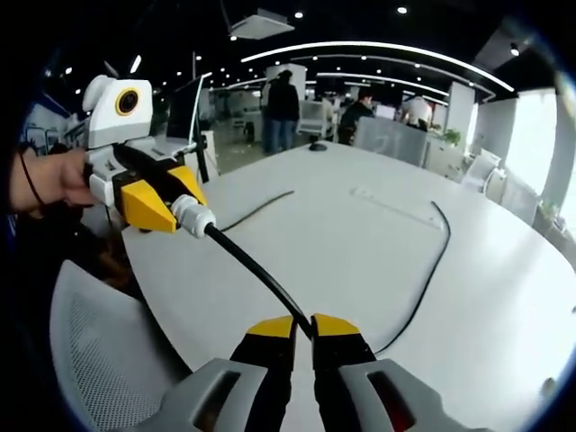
Does point (257, 131) lie beyond 8.6m of the camera?
Answer: no
What's the depth to point (435, 159)? Give it in m.
Answer: 2.42
is point (366, 321) more distant from the lens than point (245, 90)
Answer: no
I want to know how far point (292, 259) is from point (154, 261). Give it in m.
Answer: 0.30
Depth order question: does point (333, 61) come after point (292, 259) going away from the camera?
Answer: yes
Point (154, 261) — depth? Give it in m.
Answer: 0.32
